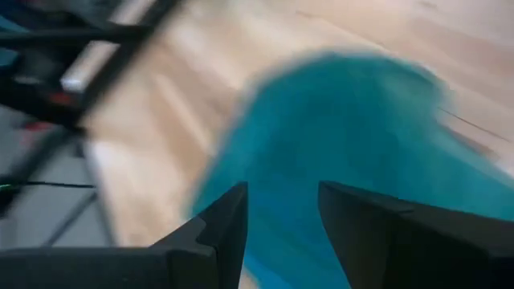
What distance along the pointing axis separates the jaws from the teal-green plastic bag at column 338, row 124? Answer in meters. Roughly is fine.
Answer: 0.16 meters
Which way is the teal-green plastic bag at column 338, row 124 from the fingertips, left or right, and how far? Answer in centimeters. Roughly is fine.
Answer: 7 centimeters right
